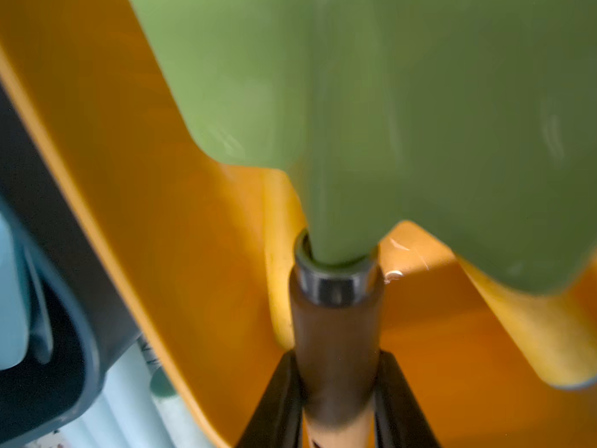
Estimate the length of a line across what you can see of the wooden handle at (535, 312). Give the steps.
True size ≈ 2.3 cm
Endpoints: (508, 333), (563, 293)
Size in the image = √((563 - 508)² + (333 - 293)²) = 68 px
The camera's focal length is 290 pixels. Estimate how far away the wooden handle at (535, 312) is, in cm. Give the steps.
Depth = focal length × true size / size in the image = 290 × 2.3 / 68 = 9.8 cm
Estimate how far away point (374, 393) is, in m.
0.081
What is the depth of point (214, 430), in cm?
11.2
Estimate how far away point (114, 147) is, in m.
0.107
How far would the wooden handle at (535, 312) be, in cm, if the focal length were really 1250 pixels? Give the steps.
Depth = focal length × true size / size in the image = 1250 × 2.3 / 68 = 42.3 cm
